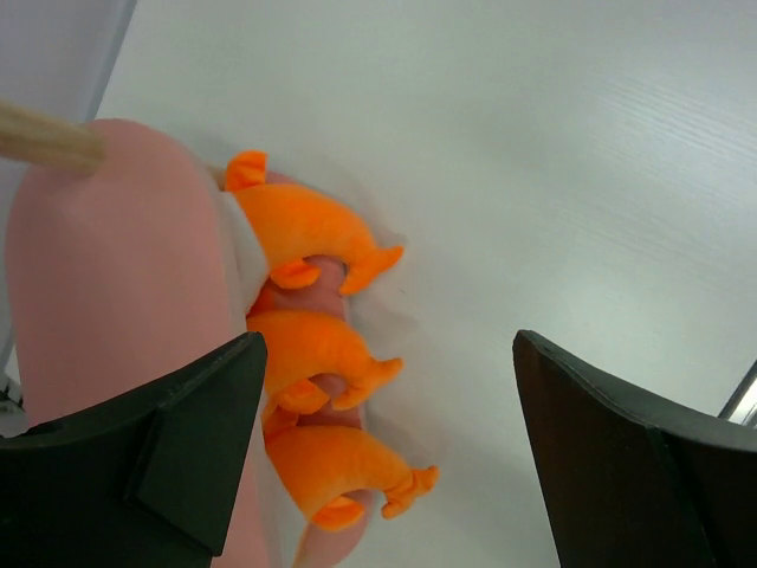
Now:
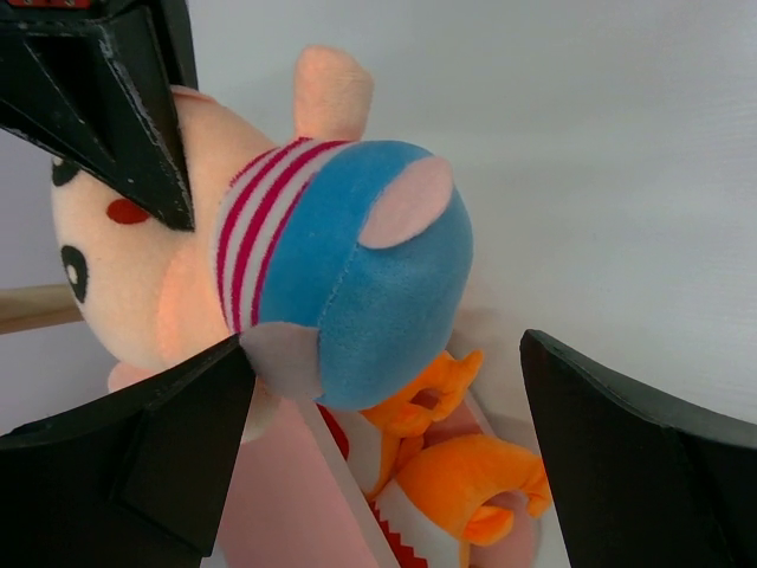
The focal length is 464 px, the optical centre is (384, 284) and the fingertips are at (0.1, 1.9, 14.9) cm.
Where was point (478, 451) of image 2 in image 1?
[362, 446]
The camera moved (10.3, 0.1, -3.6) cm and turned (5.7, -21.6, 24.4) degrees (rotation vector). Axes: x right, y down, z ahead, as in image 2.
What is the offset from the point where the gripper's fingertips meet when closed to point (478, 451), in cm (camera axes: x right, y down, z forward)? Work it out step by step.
Same point in image 1: (362, 446)
Lens distortion: small
With the camera's turn undone = (362, 446) rotated by (-5.7, 21.6, -24.4) degrees = (632, 470)
Parallax in x = 632 - 478 = 154 px
Pixels from centre = 632 - 384 = 248 px
Depth = (focal length * move right - pixels from centre * move ahead) / parallax = (464 * 10.3 - 248 * (-3.6)) / 154 = (4779.2 - (-892.8)) / 154 = 5672 / 154 = 36.8 cm
Right of the camera = (x - centre x) * depth / focal length = (478 - 384) * 36.8 / 464 = 7.5 cm
Down from the camera = (y - centre y) * depth / focal length = (451 - 284) * 36.8 / 464 = 13.2 cm
From the fingertips = (right, down, depth) - fingertips = (7.5, 13.2, 36.8) - (0.1, 1.9, 14.9) = (7.4, 11.3, 21.9) cm
If I closed now, would that point be between the fingertips? no
